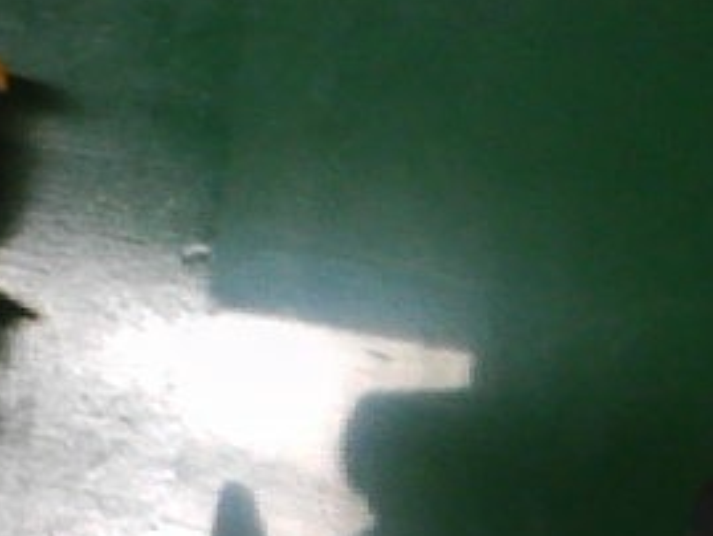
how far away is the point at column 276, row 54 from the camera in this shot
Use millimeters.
approx. 236 millimeters

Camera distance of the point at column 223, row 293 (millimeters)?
approx. 231 millimeters

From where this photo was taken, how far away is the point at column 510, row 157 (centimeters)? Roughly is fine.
approx. 23 centimeters

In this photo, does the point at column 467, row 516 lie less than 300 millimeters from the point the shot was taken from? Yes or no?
yes

